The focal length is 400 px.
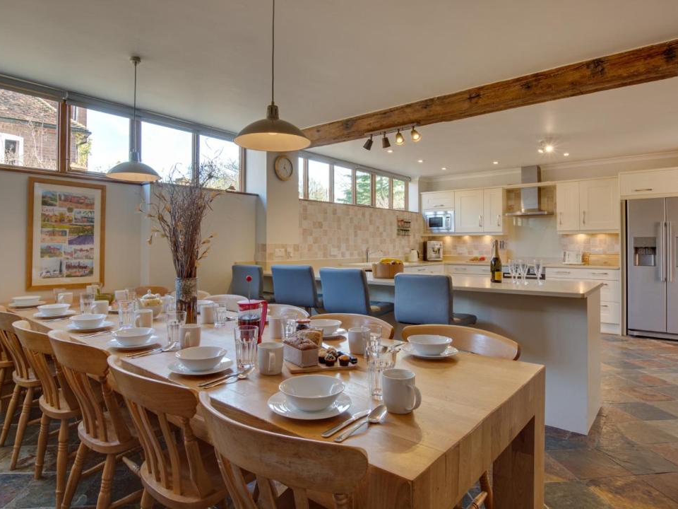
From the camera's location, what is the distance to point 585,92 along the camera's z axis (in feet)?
9.74

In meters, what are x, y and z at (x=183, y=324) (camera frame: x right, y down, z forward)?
(-0.68, 0.31, 1.73)

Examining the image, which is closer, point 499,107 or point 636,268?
point 499,107

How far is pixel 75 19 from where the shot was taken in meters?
2.30

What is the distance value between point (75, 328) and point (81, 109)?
2355mm

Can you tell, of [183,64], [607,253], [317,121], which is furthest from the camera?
[607,253]

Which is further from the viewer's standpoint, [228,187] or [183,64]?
[228,187]

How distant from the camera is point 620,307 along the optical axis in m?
5.24

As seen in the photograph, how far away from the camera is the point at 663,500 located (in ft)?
6.13

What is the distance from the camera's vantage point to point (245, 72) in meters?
2.98

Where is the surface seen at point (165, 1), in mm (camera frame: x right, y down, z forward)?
(-945, -1375, 2149)

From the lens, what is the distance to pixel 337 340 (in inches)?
71.9

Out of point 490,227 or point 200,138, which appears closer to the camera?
point 200,138

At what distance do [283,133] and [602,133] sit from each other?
4.25 metres

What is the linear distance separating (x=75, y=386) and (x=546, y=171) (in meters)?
6.85

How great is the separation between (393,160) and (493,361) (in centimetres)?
492

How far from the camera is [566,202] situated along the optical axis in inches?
236

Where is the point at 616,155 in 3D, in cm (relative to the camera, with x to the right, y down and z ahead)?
(393, -140, 573)

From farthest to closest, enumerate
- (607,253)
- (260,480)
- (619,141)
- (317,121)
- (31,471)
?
(607,253) → (619,141) → (317,121) → (31,471) → (260,480)

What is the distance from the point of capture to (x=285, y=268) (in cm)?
359

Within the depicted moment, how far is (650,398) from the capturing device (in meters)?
3.10

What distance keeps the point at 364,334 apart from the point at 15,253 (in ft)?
9.94

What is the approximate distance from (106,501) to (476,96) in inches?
139
